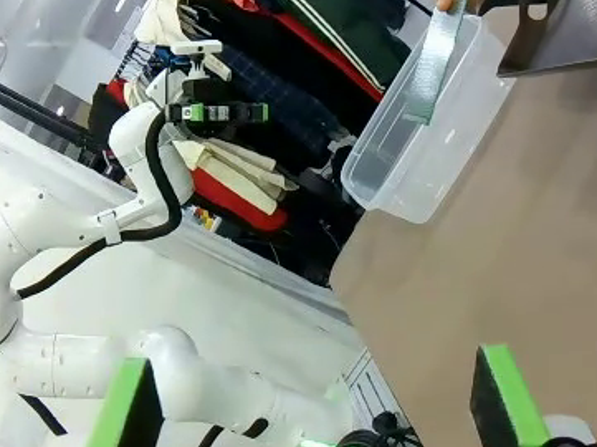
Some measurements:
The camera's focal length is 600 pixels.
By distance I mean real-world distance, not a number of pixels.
From pixel (37,70) to pixel (405,126) it is three thousand seven hundred nine millimetres.
From pixel (594,254) to pixel (362,310) it is four hundred forty-six millimetres.
From pixel (586,297) to pixel (76,62) it is four thousand five hundred ninety-six millimetres.
Between pixel (594,254) and pixel (405,126), the one closer to the camera is pixel (594,254).
Compared with pixel (154,111), pixel (76,62) is farther from the lens by three thousand five hundred twenty-seven millimetres.
From the viewpoint of this photo, pixel (586,297) is five hundred thirty-six millimetres away.
